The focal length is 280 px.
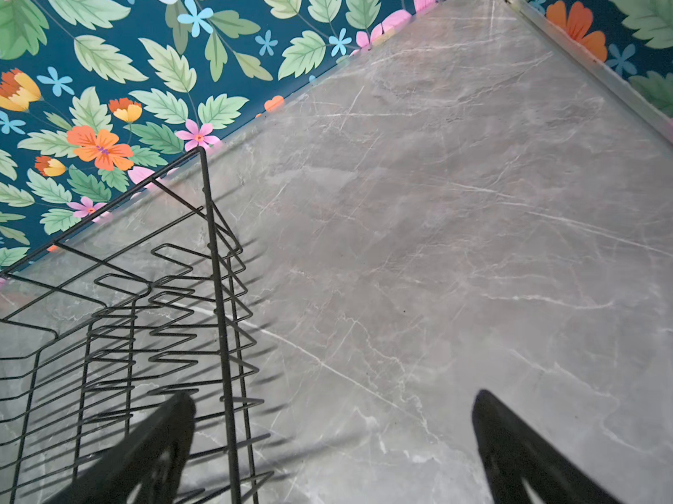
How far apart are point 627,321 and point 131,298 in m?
0.521

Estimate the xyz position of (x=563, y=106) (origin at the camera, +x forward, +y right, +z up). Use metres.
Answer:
(0.265, 0.212, 0.128)

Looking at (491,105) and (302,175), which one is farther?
(302,175)

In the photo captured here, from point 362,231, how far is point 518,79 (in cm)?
21.6

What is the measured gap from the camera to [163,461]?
85mm

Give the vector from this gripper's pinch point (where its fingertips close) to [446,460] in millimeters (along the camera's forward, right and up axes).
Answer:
(121, 84, -98)

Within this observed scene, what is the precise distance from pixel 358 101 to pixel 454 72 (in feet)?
0.370

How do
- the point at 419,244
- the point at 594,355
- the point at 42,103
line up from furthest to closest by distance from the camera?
1. the point at 42,103
2. the point at 419,244
3. the point at 594,355

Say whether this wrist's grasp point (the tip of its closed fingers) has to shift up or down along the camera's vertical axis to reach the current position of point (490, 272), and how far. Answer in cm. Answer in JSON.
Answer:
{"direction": "up", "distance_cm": 3.2}

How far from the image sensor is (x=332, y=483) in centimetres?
23.8

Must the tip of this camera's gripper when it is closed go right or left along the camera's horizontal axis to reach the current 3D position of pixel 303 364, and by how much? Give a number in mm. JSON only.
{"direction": "left", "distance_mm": 29}

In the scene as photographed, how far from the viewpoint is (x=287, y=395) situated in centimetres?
27.3

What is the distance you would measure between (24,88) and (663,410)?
0.666m

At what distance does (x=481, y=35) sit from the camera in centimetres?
32.2

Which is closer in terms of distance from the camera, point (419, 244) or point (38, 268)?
point (419, 244)

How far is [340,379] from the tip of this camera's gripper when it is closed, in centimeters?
17.6

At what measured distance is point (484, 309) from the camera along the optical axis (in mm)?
238

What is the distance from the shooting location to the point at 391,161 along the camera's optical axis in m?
0.312

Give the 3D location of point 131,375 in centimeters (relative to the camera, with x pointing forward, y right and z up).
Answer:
(34.5, -25.0, -14.1)

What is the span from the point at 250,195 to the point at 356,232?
0.534ft

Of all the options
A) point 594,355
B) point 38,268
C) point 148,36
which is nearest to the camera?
point 594,355

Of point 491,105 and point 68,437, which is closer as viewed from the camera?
point 491,105

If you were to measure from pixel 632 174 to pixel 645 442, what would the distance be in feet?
0.600

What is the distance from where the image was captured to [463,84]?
1.019 ft

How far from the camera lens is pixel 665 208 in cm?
21.6

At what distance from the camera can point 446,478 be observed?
21.4 centimetres

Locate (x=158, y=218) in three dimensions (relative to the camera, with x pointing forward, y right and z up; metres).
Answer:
(0.429, -0.274, 0.049)
